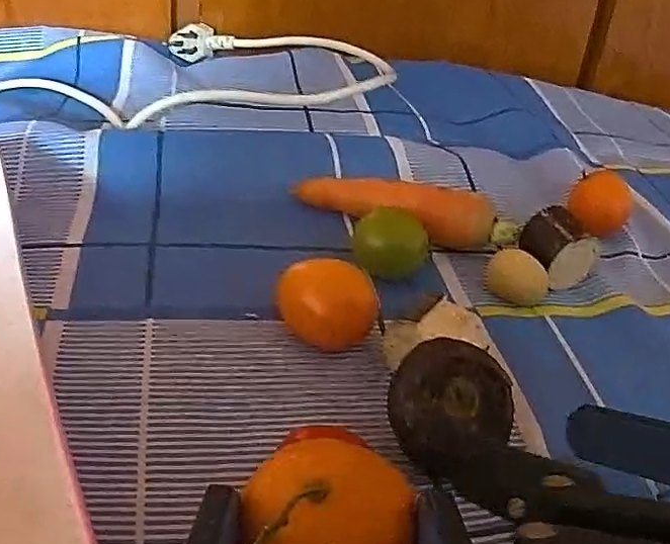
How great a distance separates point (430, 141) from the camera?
40.8cm

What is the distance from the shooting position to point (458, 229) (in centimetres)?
29.7

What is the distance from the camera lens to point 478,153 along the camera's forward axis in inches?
15.34

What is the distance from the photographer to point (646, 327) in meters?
0.28

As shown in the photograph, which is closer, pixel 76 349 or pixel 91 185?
pixel 76 349

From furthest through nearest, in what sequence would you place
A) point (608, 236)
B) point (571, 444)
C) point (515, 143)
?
1. point (515, 143)
2. point (608, 236)
3. point (571, 444)

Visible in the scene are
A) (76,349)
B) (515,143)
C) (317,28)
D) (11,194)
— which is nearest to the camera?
(76,349)

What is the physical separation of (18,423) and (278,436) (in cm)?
8.8

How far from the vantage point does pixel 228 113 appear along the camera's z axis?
38.4 centimetres

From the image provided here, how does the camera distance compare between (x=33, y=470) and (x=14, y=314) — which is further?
(x=14, y=314)

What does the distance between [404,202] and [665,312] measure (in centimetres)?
14.8

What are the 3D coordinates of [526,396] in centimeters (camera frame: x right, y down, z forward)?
(7.4, 4.7, 23.0)

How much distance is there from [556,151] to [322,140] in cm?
16.5

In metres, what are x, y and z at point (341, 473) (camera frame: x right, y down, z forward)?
(0.001, 0.037, 0.110)

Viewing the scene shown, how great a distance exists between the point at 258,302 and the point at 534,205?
0.608ft

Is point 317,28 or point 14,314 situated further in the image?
point 317,28

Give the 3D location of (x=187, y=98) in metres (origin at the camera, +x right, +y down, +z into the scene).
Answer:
(-0.082, -0.099, 0.335)

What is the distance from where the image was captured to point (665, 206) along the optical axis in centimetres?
39.2

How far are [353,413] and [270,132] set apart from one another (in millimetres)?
208

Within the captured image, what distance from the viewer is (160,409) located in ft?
0.66

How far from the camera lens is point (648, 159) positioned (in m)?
0.45

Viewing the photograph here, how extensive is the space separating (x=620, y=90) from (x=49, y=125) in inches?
21.57

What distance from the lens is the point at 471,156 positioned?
15.02 inches
